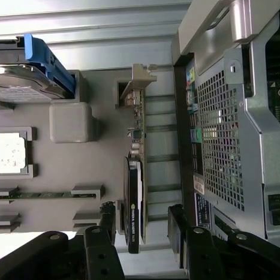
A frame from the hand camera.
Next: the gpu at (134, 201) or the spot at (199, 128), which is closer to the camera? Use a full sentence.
Depth-wise, of the gpu at (134, 201) and the spot at (199, 128), the nearer is the gpu at (134, 201).
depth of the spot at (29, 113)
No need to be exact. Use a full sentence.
The estimated depth of the spot at (29, 113) from the camera is 30 centimetres.
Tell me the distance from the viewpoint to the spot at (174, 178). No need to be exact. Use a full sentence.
Seen from the camera, the spot at (174, 178) lies at a depth of 32 centimetres.
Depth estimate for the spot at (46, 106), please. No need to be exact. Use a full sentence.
Seen from the camera, the spot at (46, 106) lies at a depth of 30 centimetres.
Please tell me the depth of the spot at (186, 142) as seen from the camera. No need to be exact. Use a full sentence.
The spot at (186, 142) sits 30 centimetres from the camera.
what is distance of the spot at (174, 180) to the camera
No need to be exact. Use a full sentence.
The range from the camera to the spot at (174, 180) is 32 centimetres.
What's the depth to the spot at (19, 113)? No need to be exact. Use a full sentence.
The spot at (19, 113) is at a depth of 30 centimetres.
